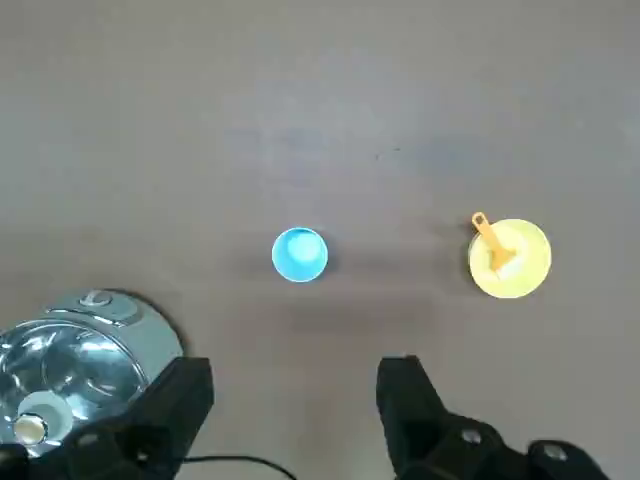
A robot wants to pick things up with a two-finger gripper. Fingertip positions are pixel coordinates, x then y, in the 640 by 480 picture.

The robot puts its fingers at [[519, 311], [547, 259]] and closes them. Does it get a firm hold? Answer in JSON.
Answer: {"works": false, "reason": "slips"}

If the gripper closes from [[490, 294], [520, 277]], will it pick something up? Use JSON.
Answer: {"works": false, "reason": "finger_hits_object"}

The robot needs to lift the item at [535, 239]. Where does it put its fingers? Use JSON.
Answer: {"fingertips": [[479, 293], [506, 241]]}

